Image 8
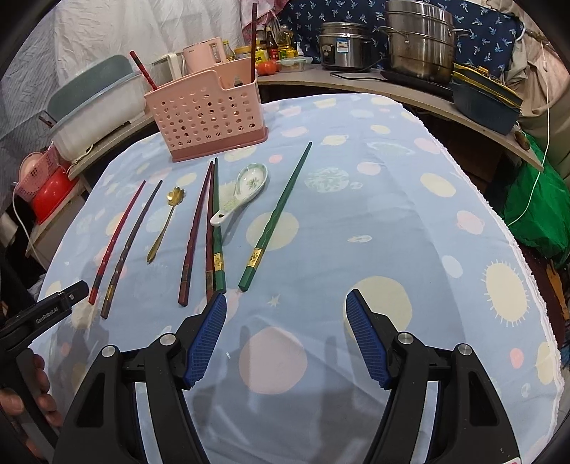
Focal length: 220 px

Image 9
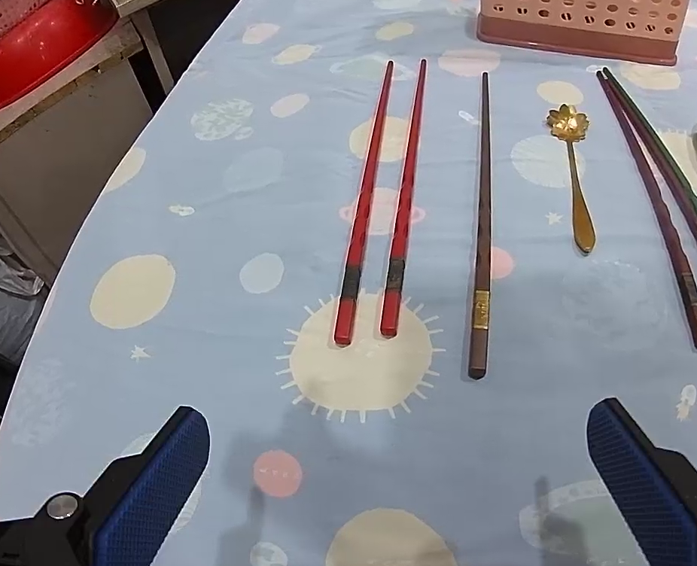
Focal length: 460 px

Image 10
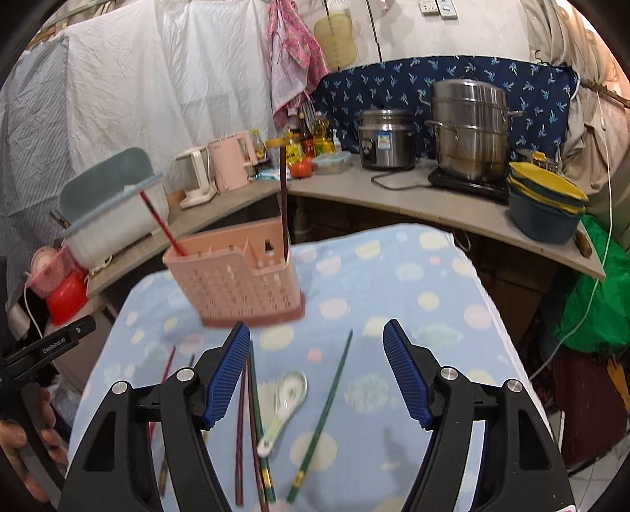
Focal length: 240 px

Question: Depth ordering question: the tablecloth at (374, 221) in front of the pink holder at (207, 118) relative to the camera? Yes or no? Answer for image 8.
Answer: Yes.

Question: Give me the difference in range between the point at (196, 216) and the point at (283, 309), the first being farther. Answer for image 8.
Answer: 8.1 cm.

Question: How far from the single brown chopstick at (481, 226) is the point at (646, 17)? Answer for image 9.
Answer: 25.9 cm.

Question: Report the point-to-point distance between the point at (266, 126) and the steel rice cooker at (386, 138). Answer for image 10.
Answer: 66.8 cm.

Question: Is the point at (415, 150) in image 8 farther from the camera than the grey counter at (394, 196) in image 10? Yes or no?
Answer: No.

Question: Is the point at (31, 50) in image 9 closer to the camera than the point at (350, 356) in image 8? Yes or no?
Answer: No.

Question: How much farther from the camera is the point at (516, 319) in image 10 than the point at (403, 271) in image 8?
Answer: 46.2 cm.

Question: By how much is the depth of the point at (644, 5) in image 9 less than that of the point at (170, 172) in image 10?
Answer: 60.3 cm.

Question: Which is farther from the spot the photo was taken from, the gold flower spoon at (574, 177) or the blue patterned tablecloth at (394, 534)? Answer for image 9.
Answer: The gold flower spoon.

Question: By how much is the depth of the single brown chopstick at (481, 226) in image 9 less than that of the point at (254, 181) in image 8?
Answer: 3.5 cm.

